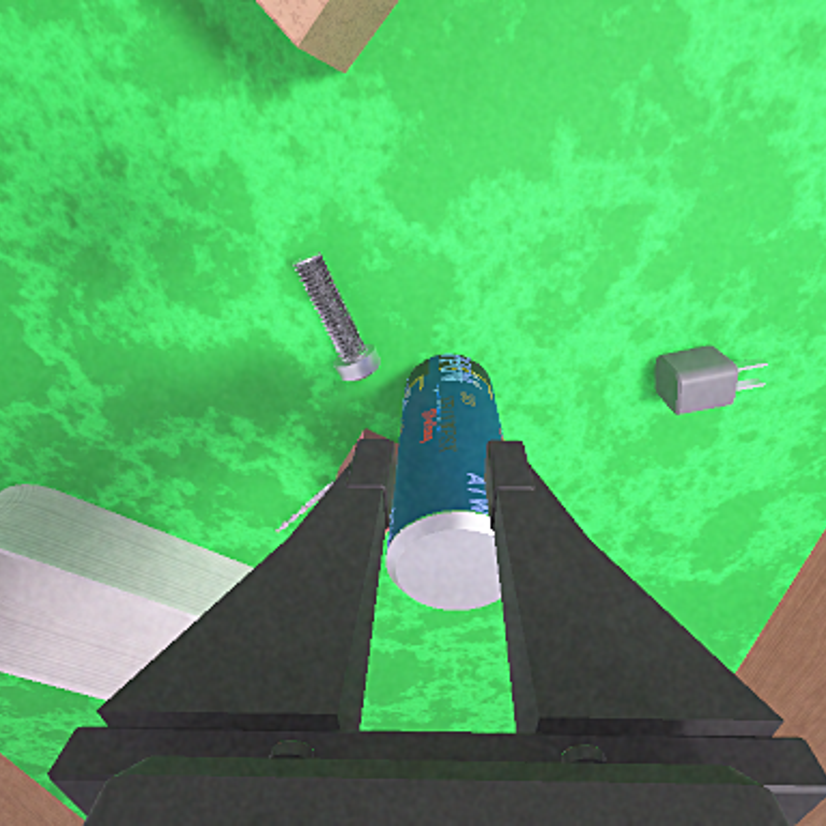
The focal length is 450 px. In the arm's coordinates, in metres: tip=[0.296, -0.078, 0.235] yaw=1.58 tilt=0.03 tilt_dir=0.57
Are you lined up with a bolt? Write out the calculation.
Bolt: at (336, 319)
Spot straight below the gripper: (437, 291)
Offset right in the image ~ -0.052 m
Offset up in the image ~ -0.009 m
Image right, in the arm's axes = (cos(yaw), sin(yaw)) = (cos(1.58), sin(1.58)) = (-0.009, 1.000)
Image up, in the arm's axes = (-sin(yaw), cos(yaw)) = (-1.000, -0.009)
Move = offset right * image right + offset up * image up = -0.052 * (-0.009, 1.000) + (-0.009) * (-1.000, -0.009) = (0.009, -0.052) m
Goal = tip + move = (0.296, -0.078) + (0.009, -0.052) = (0.305, -0.130) m
Distance to move = sqrt(0.009**2 + (-0.052)**2) = 0.053 m
Lined up (within 0.02 m)? 0.053 >= 0.02, so no
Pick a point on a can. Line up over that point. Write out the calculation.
Can: at (444, 487)
Spot straight below the gripper: (437, 291)
Offset right in the image ~ 0.002 m
Offset up in the image ~ -0.034 m
Image right, in the arm's axes = (cos(yaw), sin(yaw)) = (cos(1.58), sin(1.58)) = (-0.009, 1.000)
Image up, in the arm's axes = (-sin(yaw), cos(yaw)) = (-1.000, -0.009)
Move = offset right * image right + offset up * image up = 0.002 * (-0.009, 1.000) + (-0.034) * (-1.000, -0.009) = (0.034, 0.002) m
Goal = tip + move = (0.296, -0.078) + (0.034, 0.002) = (0.330, -0.076) m
Distance to move = sqrt(0.034**2 + 0.002**2) = 0.034 m
Lined up already (within 0.02 m)? 0.034 >= 0.02, so no
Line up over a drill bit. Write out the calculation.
Drill bit: at (304, 506)
Spot straight below the gripper: (437, 291)
Offset right in the image ~ -0.094 m
Offset up in the image ~ -0.155 m
Image right, in the arm's axes = (cos(yaw), sin(yaw)) = (cos(1.58), sin(1.58)) = (-0.009, 1.000)
Image up, in the arm's axes = (-sin(yaw), cos(yaw)) = (-1.000, -0.009)
Move = offset right * image right + offset up * image up = -0.094 * (-0.009, 1.000) + (-0.155) * (-1.000, -0.009) = (0.156, -0.093) m
Goal = tip + move = (0.296, -0.078) + (0.156, -0.093) = (0.452, -0.171) m
Distance to move = sqrt(0.156**2 + (-0.093)**2) = 0.182 m
Lined up already (within 0.02 m)? 0.182 >= 0.02, so no
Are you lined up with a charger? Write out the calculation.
Charger: at (702, 379)
Spot straight below the gripper: (437, 291)
Offset right in the image ~ 0.139 m
Offset up in the image ~ -0.035 m
Image right, in the arm's axes = (cos(yaw), sin(yaw)) = (cos(1.58), sin(1.58)) = (-0.009, 1.000)
Image up, in the arm's axes = (-sin(yaw), cos(yaw)) = (-1.000, -0.009)
Move = offset right * image right + offset up * image up = 0.139 * (-0.009, 1.000) + (-0.035) * (-1.000, -0.009) = (0.034, 0.139) m
Goal = tip + move = (0.296, -0.078) + (0.034, 0.139) = (0.330, 0.061) m
Distance to move = sqrt(0.034**2 + 0.139**2) = 0.143 m
Lined up (within 0.02 m)? 0.143 >= 0.02, so no
